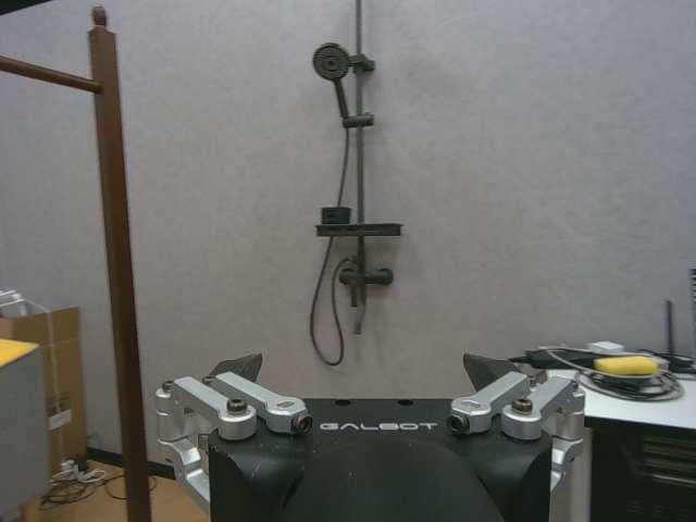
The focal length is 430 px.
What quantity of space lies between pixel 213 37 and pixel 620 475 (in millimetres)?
1971

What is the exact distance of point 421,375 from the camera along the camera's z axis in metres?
1.485

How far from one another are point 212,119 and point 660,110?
150.4 centimetres

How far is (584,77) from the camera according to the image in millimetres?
1239

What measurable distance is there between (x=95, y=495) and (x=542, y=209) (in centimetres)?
211.9

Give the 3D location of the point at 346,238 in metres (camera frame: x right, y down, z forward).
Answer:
(0.005, -0.090, 1.524)

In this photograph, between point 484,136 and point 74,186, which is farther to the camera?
point 74,186

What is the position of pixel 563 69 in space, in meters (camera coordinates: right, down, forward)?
(0.648, -0.578, 1.255)

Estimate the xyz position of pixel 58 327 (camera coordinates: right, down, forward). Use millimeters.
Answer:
(-1315, 294, 1933)

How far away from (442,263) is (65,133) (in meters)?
1.821

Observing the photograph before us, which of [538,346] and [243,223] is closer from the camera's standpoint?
[538,346]

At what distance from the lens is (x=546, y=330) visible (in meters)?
1.334

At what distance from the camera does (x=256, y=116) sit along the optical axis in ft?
5.315

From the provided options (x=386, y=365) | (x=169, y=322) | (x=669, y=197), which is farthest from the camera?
(x=169, y=322)

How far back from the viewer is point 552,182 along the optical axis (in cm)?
129.2

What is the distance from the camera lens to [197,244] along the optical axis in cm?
176.9

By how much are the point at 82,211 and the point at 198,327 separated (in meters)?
0.818

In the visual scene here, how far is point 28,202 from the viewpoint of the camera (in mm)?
2087

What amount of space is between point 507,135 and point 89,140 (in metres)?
1.757

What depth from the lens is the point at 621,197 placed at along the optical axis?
4.044ft

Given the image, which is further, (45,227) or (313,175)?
(45,227)

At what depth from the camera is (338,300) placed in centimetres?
156.1

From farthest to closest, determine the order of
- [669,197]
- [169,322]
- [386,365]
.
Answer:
[169,322] > [386,365] > [669,197]
